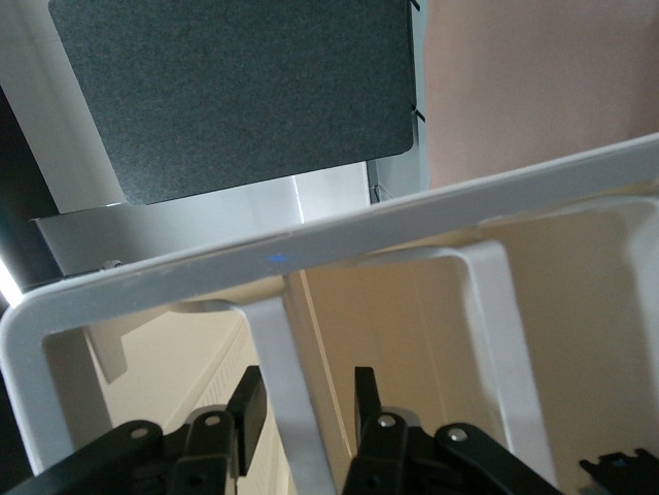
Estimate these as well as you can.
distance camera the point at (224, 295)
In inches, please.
4.5 in.
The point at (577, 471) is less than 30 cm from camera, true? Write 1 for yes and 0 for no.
1
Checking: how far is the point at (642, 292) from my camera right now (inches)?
5.8 in.
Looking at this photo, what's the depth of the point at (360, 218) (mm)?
113 mm.
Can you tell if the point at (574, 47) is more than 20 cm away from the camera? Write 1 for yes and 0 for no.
1
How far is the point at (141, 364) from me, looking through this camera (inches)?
6.0 in.
